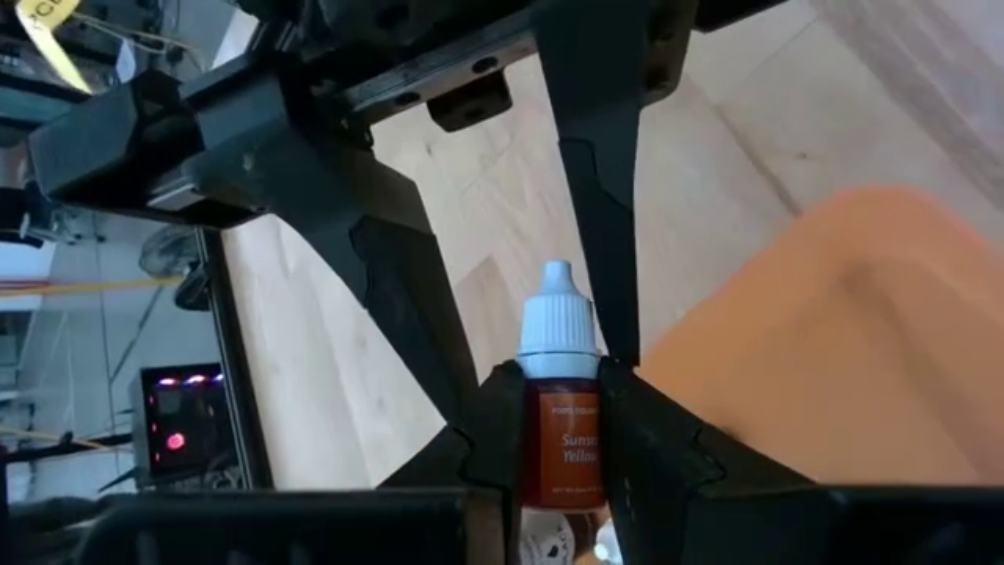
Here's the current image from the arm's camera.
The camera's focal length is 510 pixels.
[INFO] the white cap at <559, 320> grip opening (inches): 0.6
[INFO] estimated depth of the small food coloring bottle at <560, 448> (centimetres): 9.0
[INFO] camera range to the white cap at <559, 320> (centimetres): 10.0
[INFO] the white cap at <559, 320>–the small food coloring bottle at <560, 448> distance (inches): 1.0
